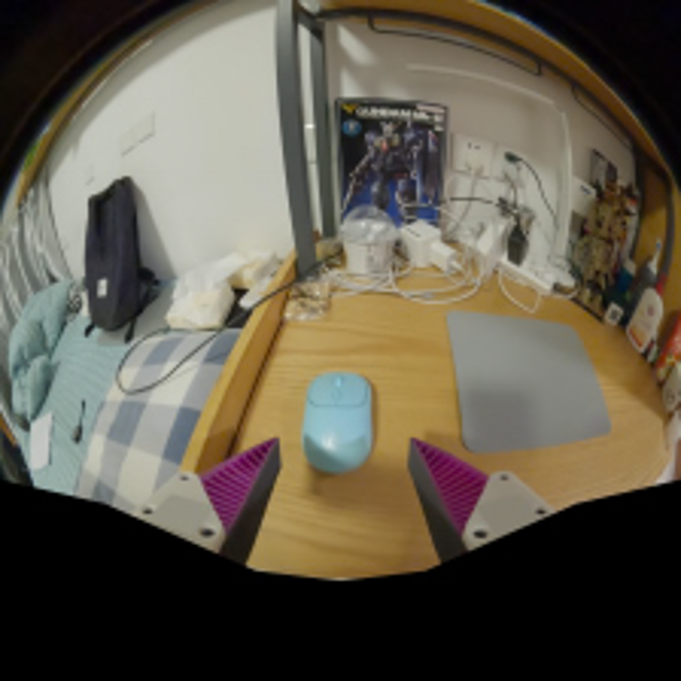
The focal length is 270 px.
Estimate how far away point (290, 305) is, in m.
0.376
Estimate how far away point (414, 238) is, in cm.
42.0
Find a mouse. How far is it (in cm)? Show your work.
Position in the image: (332, 421)
Opposite edges: (305, 422), (372, 422)
Size in the image = 372 - 305 = 67 px
Real size ≈ 6.2 cm
Distance from the camera = focal length · real size / size in the image = 270 · 6.2 / 67 = 25.0 cm
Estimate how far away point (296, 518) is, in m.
0.194
